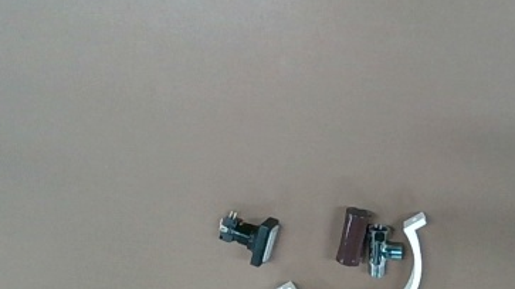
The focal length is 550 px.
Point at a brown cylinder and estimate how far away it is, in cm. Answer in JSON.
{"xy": [356, 220], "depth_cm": 60.9}
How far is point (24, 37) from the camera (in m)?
0.618
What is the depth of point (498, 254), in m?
0.626
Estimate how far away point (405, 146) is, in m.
0.612
